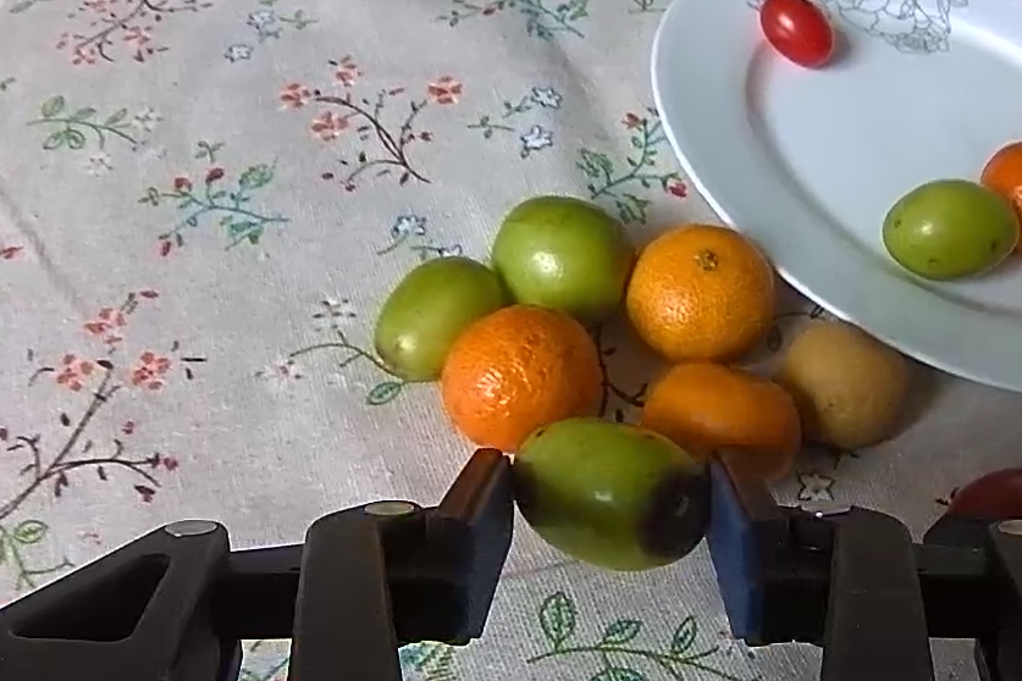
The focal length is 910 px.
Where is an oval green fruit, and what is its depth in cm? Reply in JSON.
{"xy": [608, 494], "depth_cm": 13.7}
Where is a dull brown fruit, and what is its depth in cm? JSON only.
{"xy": [846, 385], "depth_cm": 19.3}
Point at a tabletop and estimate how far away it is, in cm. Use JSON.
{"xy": [126, 189], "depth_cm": 22.9}
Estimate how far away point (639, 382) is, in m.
0.210
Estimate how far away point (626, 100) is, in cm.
27.8
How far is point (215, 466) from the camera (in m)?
0.181
